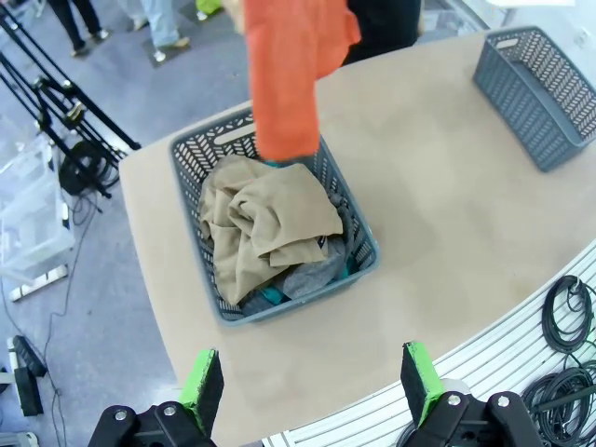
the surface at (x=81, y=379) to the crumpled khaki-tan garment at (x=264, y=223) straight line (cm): 157
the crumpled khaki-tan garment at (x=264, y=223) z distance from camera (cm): 40
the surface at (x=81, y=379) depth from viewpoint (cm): 131
